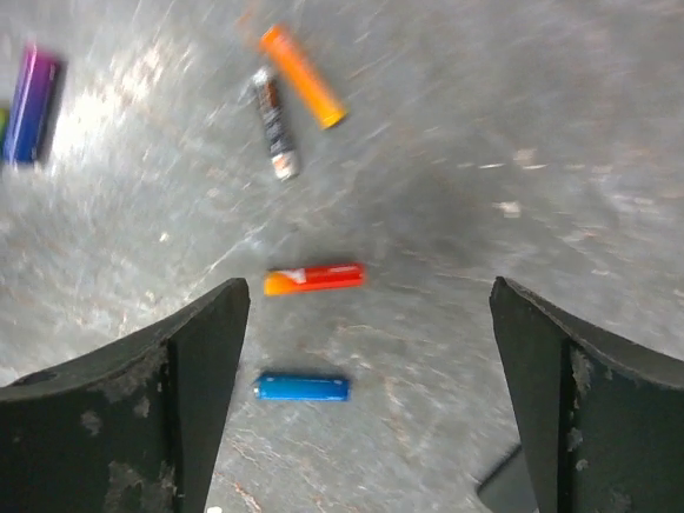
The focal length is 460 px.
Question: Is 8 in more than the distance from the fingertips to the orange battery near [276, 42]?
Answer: yep

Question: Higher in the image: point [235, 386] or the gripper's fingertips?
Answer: the gripper's fingertips

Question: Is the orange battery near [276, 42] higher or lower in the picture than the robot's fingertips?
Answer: higher

